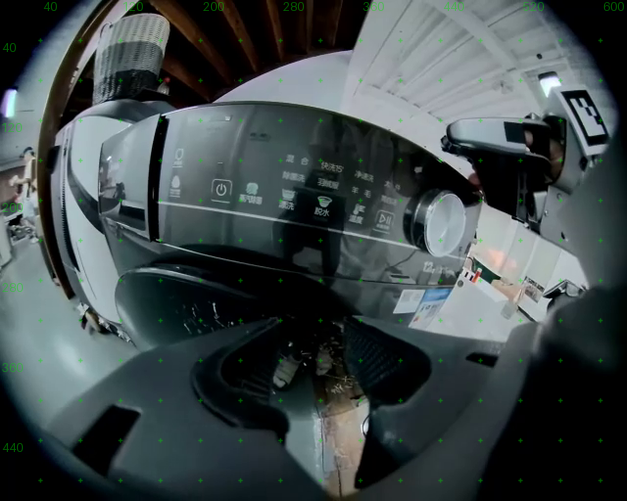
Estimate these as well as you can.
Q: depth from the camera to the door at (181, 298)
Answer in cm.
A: approx. 10.8 centimetres
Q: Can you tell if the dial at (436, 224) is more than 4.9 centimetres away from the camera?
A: yes
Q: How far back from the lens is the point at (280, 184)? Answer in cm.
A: approx. 10.9 centimetres
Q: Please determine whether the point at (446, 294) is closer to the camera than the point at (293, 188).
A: no
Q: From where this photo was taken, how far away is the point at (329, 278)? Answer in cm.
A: approx. 13.8 centimetres
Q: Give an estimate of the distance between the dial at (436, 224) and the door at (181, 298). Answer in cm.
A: approx. 24.6 centimetres
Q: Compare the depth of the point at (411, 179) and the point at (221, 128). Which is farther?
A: the point at (411, 179)
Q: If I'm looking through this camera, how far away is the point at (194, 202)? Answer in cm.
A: approx. 10.8 centimetres
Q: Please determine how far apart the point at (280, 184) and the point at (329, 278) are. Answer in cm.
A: approx. 9.3 centimetres
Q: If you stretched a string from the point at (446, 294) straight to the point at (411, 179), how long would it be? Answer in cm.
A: approx. 17.2 centimetres
